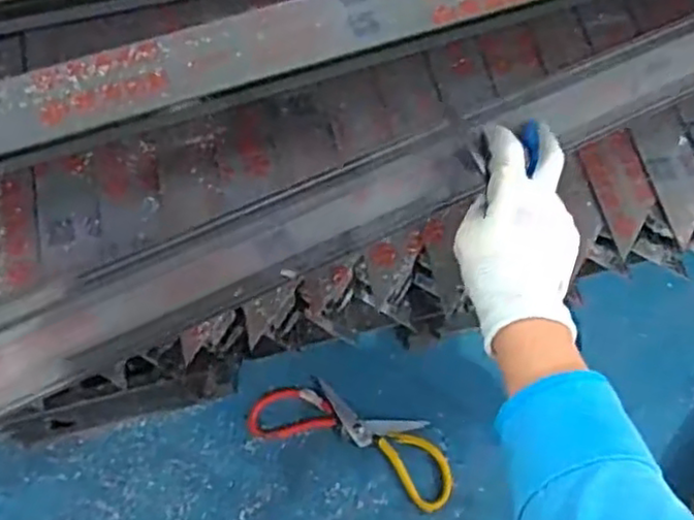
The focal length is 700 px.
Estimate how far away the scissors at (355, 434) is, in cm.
83.7
